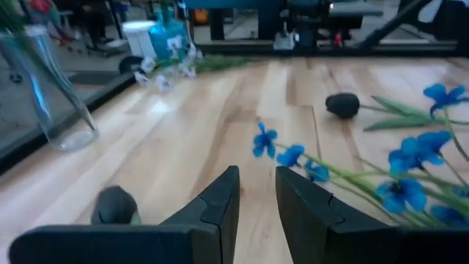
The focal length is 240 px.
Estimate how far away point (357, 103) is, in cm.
32.5
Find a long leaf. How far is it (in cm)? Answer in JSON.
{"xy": [411, 121], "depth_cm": 31.5}
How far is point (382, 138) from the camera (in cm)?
29.8
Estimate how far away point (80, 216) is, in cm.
21.6
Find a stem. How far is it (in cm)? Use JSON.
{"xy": [447, 114], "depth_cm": 33.1}
